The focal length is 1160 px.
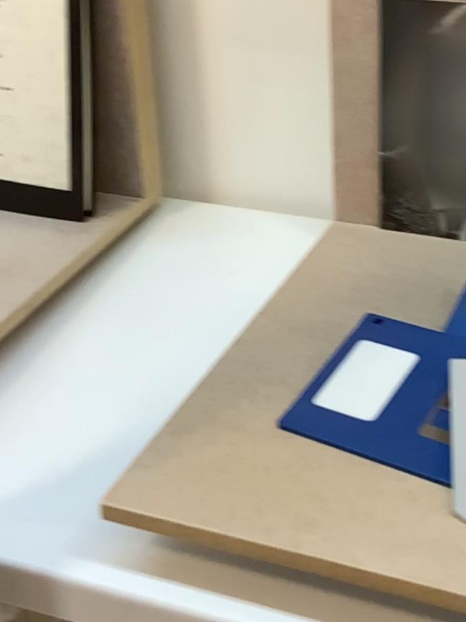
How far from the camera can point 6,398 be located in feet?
2.10

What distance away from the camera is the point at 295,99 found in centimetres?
77

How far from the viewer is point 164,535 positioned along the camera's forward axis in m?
0.52

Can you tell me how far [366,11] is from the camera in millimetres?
659

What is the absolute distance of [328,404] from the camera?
551mm

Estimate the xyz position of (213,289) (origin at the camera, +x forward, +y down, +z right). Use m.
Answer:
(0.71, -0.01, -0.01)

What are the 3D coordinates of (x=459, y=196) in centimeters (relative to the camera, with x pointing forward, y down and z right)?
(69, -7, 14)

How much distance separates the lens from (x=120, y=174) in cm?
77

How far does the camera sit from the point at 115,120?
754 millimetres

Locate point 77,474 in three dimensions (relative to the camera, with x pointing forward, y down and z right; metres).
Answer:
(0.58, 0.08, -0.08)

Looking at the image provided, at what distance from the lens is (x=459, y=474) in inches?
19.7

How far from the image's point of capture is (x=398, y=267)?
0.68 metres
